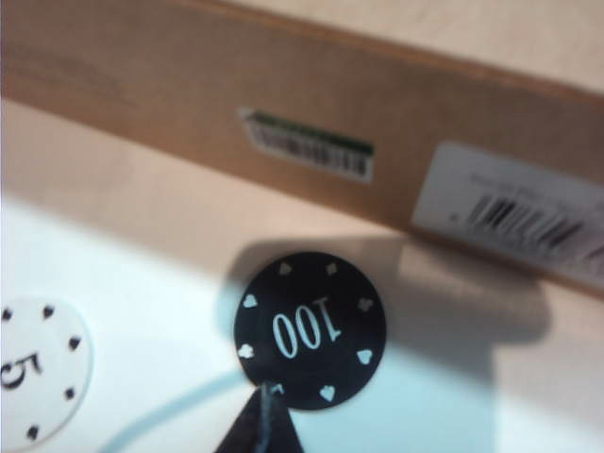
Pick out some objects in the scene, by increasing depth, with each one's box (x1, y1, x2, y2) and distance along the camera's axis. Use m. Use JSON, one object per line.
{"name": "brown cardboard box", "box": [2, 0, 604, 229], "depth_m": 0.080}
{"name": "black poker chip", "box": [234, 252, 386, 410], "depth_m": 0.108}
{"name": "white poker chip", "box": [0, 299, 92, 452], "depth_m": 0.112}

